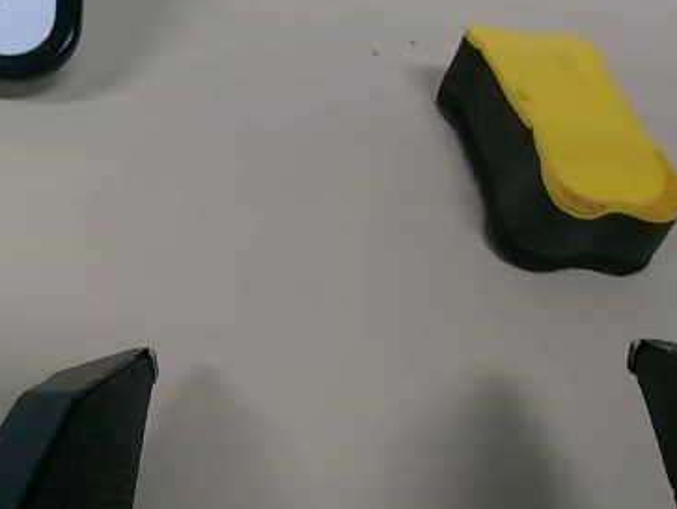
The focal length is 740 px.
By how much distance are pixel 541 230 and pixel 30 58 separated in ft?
0.378

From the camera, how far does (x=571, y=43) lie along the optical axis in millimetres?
194

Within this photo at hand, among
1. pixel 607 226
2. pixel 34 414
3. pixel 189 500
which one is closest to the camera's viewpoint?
pixel 34 414

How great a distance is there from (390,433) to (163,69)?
0.361ft

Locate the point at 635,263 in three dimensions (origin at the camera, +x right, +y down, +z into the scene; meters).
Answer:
(0.066, 0.002, 0.167)

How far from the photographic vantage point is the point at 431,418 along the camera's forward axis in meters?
0.128

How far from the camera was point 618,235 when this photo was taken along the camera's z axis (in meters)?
0.158

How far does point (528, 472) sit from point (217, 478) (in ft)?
0.173

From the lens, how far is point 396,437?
4.89 inches

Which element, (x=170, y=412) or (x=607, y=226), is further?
(x=607, y=226)

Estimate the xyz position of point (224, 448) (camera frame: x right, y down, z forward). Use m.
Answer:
(-0.018, 0.031, 0.115)

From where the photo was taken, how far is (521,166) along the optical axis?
0.536 feet

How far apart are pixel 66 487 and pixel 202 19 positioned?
0.159m

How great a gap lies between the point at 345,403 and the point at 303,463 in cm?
1.4

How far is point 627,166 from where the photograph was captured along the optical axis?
0.531ft

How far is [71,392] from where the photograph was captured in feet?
0.242

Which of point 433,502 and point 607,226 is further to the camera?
point 607,226

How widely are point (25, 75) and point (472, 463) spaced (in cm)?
12.3

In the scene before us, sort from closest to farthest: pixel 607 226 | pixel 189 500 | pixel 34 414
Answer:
pixel 34 414, pixel 189 500, pixel 607 226

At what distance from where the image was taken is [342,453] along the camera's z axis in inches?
4.70

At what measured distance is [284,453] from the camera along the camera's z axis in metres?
0.117

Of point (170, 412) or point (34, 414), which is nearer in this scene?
point (34, 414)

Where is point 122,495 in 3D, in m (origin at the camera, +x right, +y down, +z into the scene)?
(-0.026, 0.028, 0.084)
